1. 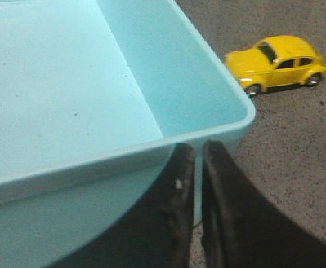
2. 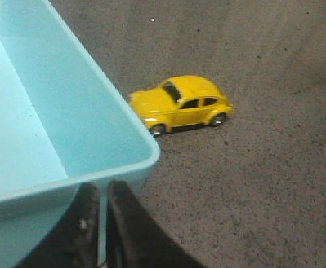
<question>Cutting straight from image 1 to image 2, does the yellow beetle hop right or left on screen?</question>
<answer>left</answer>
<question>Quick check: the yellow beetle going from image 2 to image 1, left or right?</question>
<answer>right</answer>
